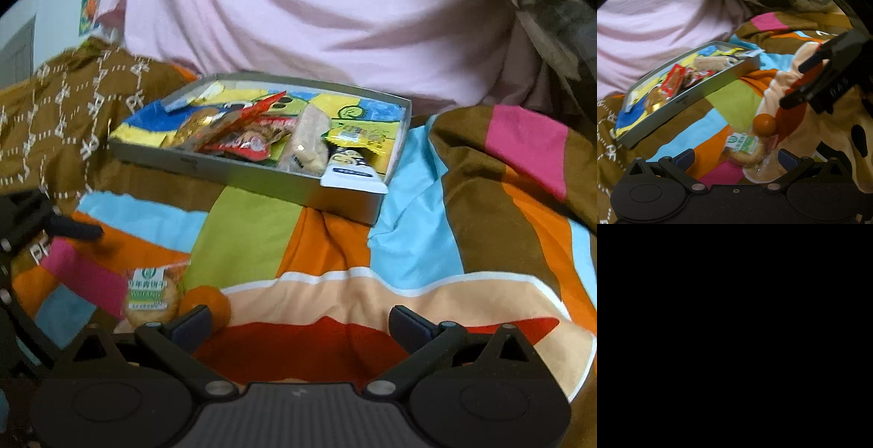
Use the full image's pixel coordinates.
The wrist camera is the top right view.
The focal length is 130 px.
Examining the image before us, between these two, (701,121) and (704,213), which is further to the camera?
(701,121)

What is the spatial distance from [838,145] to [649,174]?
195mm

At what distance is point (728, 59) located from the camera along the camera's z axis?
0.732ft

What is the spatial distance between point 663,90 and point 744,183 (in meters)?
0.254

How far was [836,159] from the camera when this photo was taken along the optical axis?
0.253ft

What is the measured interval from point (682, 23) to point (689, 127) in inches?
15.43

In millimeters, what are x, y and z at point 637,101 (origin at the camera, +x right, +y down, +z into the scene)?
(-297, -55, 301)

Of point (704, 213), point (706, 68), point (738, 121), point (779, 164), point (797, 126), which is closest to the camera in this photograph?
point (704, 213)

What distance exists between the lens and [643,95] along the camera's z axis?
0.315 metres

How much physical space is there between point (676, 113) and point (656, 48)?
28.3cm

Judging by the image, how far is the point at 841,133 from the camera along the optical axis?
0.132 m

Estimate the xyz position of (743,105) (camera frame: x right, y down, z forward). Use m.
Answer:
(0.012, -0.023, 0.219)

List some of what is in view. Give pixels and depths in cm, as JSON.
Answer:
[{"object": "grey tray", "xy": [693, 102], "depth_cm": 22.7}, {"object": "striped blanket", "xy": [739, 102], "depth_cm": 22.3}]

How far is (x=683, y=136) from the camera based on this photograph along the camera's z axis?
194mm

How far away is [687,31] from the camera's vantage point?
364 millimetres

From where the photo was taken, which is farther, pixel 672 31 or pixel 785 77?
pixel 672 31

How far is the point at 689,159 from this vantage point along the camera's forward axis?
0.124 meters

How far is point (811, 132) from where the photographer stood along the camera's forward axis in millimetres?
163
